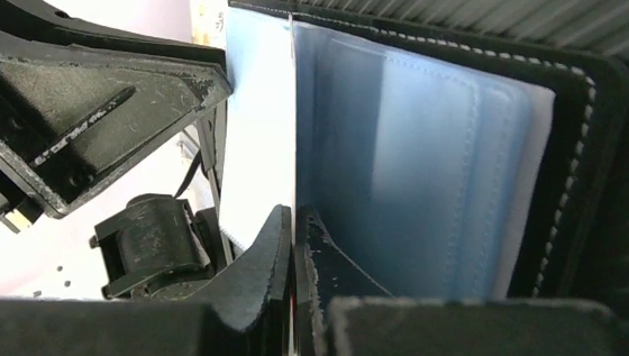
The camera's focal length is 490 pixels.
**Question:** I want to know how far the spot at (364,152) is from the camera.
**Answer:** 118mm

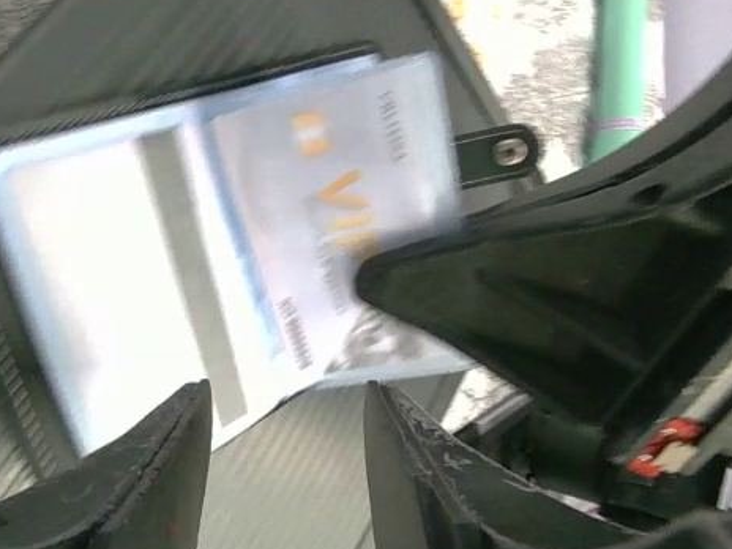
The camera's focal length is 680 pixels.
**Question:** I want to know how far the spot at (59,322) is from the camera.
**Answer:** 155mm

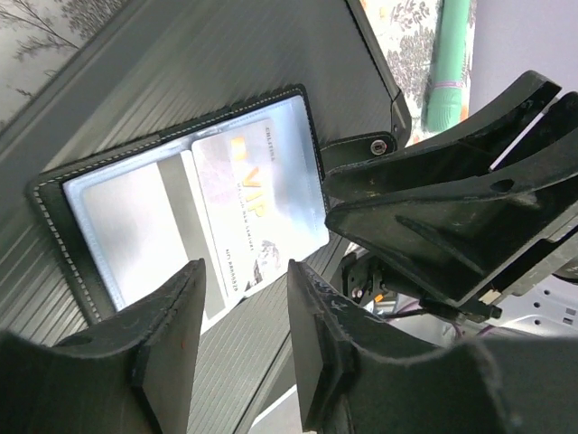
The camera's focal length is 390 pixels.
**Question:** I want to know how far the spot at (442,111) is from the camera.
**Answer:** 572mm

